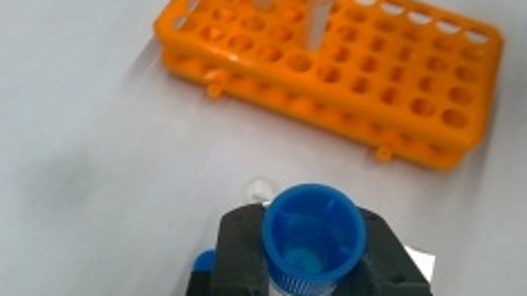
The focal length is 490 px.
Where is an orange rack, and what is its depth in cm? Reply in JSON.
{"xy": [393, 84], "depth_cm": 33.6}
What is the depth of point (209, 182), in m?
0.35
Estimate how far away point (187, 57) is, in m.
0.37
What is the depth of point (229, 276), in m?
0.08
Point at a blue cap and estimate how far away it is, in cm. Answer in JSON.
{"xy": [315, 227], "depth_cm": 9.6}
